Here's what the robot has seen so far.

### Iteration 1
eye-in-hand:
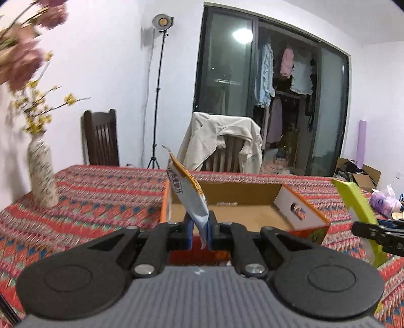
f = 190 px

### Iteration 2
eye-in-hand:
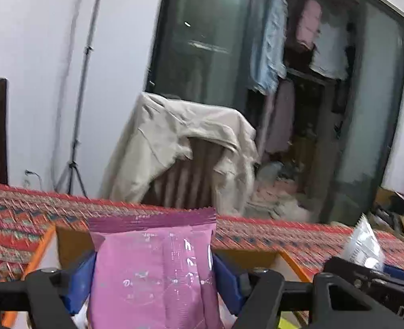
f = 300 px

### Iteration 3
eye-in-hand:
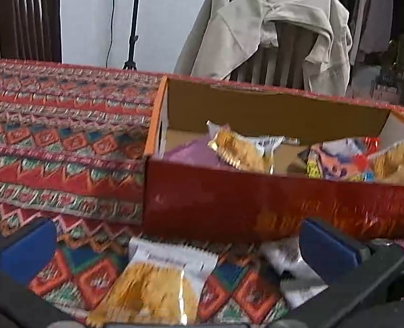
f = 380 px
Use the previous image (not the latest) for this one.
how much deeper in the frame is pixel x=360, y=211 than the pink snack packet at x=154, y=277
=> Measured from the camera, pixel x=360, y=211 sits behind the pink snack packet at x=154, y=277 by 255 cm.
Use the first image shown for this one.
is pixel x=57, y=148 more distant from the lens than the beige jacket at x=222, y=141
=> No.
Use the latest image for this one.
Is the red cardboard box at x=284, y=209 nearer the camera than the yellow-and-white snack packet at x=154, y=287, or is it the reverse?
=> Out of the red cardboard box at x=284, y=209 and the yellow-and-white snack packet at x=154, y=287, closest to the camera is the yellow-and-white snack packet.
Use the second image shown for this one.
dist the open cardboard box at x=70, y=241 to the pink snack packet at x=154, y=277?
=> The pink snack packet at x=154, y=277 lies at a distance from the open cardboard box at x=70, y=241 of about 27 cm.
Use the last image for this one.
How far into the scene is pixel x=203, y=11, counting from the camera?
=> From where the picture was taken, pixel x=203, y=11 is about 123 cm away.
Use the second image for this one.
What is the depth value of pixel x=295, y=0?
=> Pixel x=295, y=0 sits 255 cm from the camera.
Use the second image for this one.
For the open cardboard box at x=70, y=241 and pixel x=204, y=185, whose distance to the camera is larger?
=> Given the open cardboard box at x=70, y=241 and pixel x=204, y=185, the farther one from the lens is pixel x=204, y=185.
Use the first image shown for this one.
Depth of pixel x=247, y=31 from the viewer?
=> The range from the camera to pixel x=247, y=31 is 181 cm.
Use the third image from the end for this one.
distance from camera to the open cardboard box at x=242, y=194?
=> The picture puts the open cardboard box at x=242, y=194 at a depth of 51 cm.
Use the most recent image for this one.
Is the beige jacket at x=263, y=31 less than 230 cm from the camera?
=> Yes.
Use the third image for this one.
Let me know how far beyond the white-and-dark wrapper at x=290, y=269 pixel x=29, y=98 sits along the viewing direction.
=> Along the optical axis, pixel x=29, y=98 is offset behind the white-and-dark wrapper at x=290, y=269 by 27 cm.
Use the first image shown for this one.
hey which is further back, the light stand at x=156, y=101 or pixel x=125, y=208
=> Of the two, the light stand at x=156, y=101 and pixel x=125, y=208, the farther is the light stand at x=156, y=101.
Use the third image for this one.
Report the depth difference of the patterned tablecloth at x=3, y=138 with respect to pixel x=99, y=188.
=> Depth-wise, the patterned tablecloth at x=3, y=138 exceeds pixel x=99, y=188 by 6 cm.
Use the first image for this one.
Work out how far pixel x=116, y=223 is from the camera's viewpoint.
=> In camera coordinates, pixel x=116, y=223 has a depth of 37 cm.
